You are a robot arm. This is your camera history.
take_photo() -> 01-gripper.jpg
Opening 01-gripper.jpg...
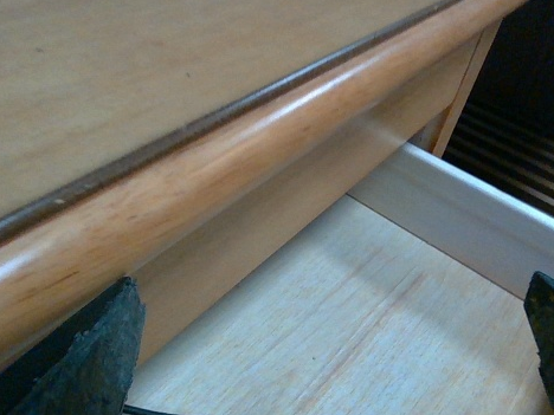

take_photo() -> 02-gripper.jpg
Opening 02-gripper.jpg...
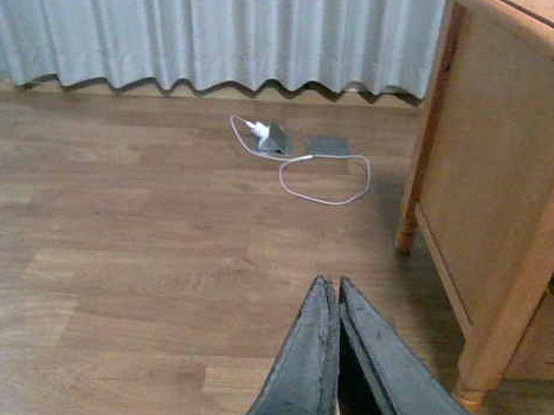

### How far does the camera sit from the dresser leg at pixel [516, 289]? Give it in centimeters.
It's 49.8 centimeters away.

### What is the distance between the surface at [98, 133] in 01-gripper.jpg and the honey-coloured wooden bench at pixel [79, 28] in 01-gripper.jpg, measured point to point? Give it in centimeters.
Roughly 5.7 centimeters in a straight line.

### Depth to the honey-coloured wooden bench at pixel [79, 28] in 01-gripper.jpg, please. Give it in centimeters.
The honey-coloured wooden bench at pixel [79, 28] in 01-gripper.jpg sits about 14.7 centimeters away.

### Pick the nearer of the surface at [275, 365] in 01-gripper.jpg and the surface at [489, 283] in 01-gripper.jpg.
Pretty sure it's the surface at [275, 365] in 01-gripper.jpg.

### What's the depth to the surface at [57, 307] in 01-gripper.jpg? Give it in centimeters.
I'd say 9.7 centimeters.

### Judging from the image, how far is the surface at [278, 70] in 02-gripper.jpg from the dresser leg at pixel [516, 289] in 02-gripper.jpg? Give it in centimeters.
approx 131.8 centimeters

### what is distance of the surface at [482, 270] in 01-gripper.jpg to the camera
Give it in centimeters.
Approximately 31.6 centimeters.

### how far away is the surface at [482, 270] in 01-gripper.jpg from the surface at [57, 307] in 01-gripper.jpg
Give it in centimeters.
It's about 28.6 centimeters.

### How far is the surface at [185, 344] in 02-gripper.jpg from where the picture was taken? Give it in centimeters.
Approximately 77.6 centimeters.

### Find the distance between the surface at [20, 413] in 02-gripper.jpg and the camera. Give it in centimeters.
Its depth is about 66.5 centimeters.

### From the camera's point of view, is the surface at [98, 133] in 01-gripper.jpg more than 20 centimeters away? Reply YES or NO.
NO

